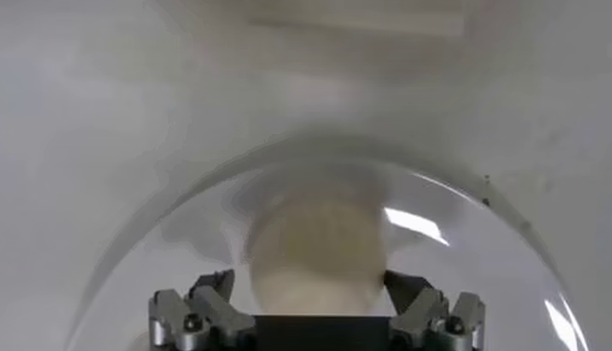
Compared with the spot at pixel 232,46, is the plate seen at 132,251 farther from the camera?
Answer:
no
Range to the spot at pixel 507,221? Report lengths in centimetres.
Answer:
Roughly 27.7 centimetres from the viewpoint.
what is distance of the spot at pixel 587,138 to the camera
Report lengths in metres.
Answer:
It's about 0.294 metres away.
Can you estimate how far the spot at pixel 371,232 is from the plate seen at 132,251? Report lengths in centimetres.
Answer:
They're about 14.3 centimetres apart.
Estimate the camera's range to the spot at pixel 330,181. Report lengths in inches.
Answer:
9.7 inches from the camera.
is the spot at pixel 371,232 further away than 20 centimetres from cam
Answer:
yes
